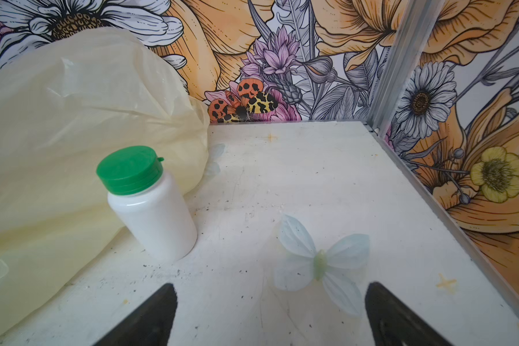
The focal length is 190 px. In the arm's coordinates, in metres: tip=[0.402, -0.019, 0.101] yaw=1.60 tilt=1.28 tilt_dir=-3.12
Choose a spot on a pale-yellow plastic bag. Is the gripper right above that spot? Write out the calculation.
Pale-yellow plastic bag: at (93, 96)
Going straight down, the gripper lands at: (269, 339)
Error right in the picture ≈ -0.156 m
Error up in the picture ≈ 0.145 m
Picture right, in the arm's axes = (cos(yaw), sin(yaw)) = (cos(1.60), sin(1.60)) = (-0.029, 1.000)
Picture up, in the arm's axes = (-sin(yaw), cos(yaw)) = (-1.000, -0.029)
Move = error right × picture right + error up × picture up = -0.156 × (-0.029, 1.000) + 0.145 × (-1.000, -0.029) = (-0.140, -0.160) m
Goal = tip + move = (0.402, -0.019) + (-0.140, -0.160) = (0.262, -0.179) m
Length of the move = √((-0.140)² + (-0.160)²) = 0.213 m
Lined up (within 0.02 m)? 0.213 ≥ 0.02, so no
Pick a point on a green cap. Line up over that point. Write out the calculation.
Green cap: at (129, 169)
Going straight down, the gripper lands at: (269, 339)
Error right in the picture ≈ -0.100 m
Error up in the picture ≈ 0.076 m
Picture right, in the arm's axes = (cos(yaw), sin(yaw)) = (cos(1.60), sin(1.60)) = (-0.029, 1.000)
Picture up, in the arm's axes = (-sin(yaw), cos(yaw)) = (-1.000, -0.029)
Move = error right × picture right + error up × picture up = -0.100 × (-0.029, 1.000) + 0.076 × (-1.000, -0.029) = (-0.073, -0.102) m
Goal = tip + move = (0.402, -0.019) + (-0.073, -0.102) = (0.329, -0.121) m
Length of the move = √((-0.073)² + (-0.102)²) = 0.125 m
Lined up already (within 0.02 m)? 0.125 ≥ 0.02, so no
